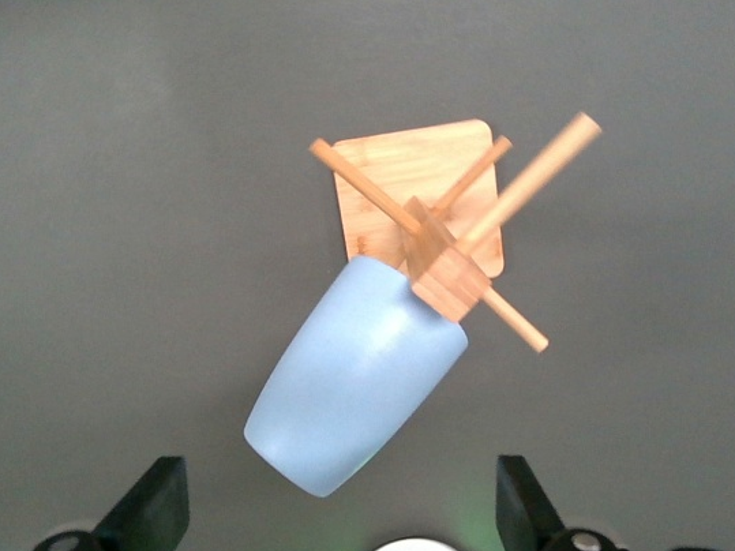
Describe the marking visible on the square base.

Light wood grain

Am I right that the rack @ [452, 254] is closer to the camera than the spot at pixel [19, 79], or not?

Yep.

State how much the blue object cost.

The photo can't show what the blue object cost, so I can't tell.

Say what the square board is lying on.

The square board is lying on a plain dark grey surface.

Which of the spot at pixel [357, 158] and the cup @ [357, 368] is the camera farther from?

The spot at pixel [357, 158].

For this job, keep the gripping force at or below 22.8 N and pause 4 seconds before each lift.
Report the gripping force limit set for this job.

22.8 N

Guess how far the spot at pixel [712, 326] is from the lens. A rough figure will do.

565 millimeters.

